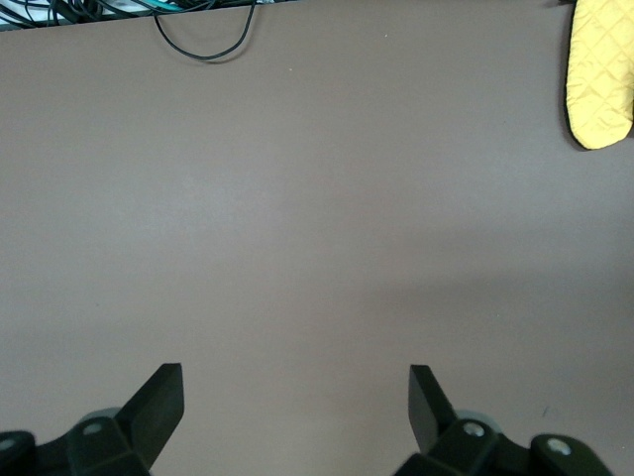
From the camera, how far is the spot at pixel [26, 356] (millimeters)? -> Estimated at 633 mm.
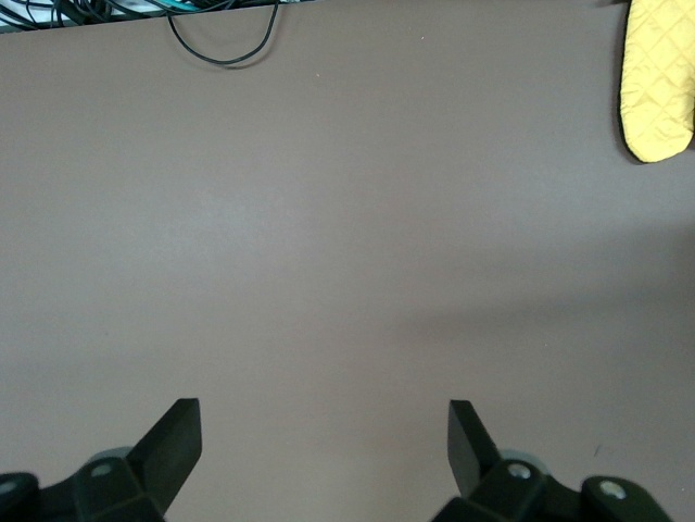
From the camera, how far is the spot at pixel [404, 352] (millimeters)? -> Estimated at 617 mm.
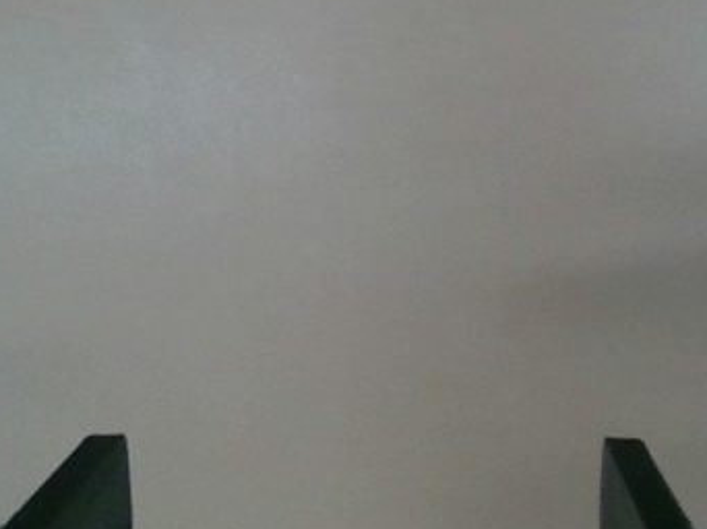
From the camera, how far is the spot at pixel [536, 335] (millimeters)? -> Estimated at 615 mm.
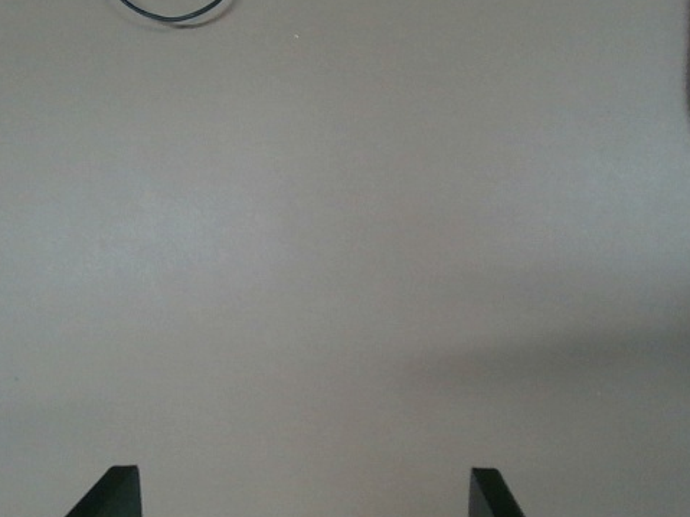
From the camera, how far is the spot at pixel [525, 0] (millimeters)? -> Estimated at 604 mm.
